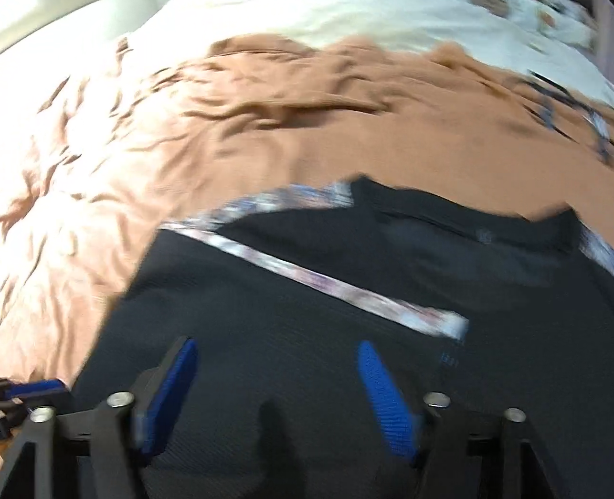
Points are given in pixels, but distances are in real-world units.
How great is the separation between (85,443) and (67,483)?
0.047ft

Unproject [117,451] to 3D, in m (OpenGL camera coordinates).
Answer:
(-0.041, -0.044, -0.046)

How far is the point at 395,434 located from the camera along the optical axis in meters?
0.073

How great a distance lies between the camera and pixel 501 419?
64 millimetres

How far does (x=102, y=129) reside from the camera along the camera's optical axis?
429 mm

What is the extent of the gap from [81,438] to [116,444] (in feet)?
0.054

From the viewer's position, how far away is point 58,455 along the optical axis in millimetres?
42

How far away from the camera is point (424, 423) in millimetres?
68

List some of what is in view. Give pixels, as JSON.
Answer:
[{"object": "diagonal trim band", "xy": [329, 288]}, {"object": "cream duvet", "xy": [329, 6]}]

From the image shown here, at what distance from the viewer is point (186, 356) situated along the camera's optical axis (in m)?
0.096

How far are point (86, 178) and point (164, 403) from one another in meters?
0.464

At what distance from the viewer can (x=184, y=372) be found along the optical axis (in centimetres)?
9.1

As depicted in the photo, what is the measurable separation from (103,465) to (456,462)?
3.03 inches

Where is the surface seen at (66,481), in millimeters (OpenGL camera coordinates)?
(-55, -53, -38)

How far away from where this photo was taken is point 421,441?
6.2cm
